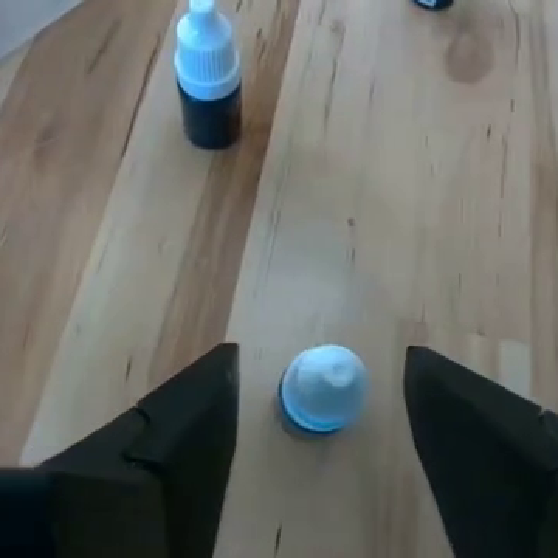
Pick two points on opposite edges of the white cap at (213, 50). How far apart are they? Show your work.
Actual span ≈ 1.6 cm
Opposite edges: (177, 50), (236, 50)
Span in the image = 236 - 177 = 59 px
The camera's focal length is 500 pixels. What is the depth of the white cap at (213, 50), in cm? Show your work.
Distance from the camera = focal length × actual span / span in the image = 500 × 1.6 / 59 = 13.6 cm
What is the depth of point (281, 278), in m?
0.152
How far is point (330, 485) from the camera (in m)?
0.133
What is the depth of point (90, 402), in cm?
13.5
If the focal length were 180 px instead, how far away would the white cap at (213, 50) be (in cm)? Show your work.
Distance from the camera = focal length × actual span / span in the image = 180 × 1.6 / 59 = 4.9 cm
